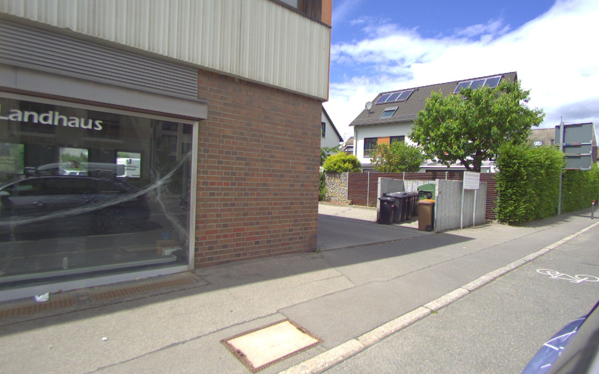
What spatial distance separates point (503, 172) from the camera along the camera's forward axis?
12293 mm

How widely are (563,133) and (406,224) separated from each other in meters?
12.0

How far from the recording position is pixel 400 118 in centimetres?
2748

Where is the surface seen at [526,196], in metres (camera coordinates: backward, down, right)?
(-12.13, 0.35, 8.77)

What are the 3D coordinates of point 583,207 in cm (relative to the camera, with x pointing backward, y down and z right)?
(-2148, 130, 1934)

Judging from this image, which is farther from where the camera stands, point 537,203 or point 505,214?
point 537,203

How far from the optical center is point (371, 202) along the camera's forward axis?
1746 centimetres

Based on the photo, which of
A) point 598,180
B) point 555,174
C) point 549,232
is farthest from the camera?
point 598,180

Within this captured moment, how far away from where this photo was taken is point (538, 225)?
12.1m

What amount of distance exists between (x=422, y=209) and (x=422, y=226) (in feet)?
1.74

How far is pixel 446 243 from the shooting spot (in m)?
8.12

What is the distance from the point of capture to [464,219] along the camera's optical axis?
11181 mm

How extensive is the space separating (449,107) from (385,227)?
719 cm

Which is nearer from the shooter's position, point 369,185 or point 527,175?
point 527,175

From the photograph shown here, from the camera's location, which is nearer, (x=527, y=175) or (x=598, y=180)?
(x=527, y=175)

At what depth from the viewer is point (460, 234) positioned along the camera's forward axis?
9450 millimetres

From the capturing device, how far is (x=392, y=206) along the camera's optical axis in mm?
11206

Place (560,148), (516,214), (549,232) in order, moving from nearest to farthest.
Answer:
(549,232), (516,214), (560,148)

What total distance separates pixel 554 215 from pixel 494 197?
4.74 m

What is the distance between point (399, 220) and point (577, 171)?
1365 centimetres

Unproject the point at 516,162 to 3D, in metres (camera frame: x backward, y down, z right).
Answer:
(-11.86, -0.86, 8.20)

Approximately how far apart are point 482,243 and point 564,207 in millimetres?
13687

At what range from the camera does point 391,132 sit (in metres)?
28.5
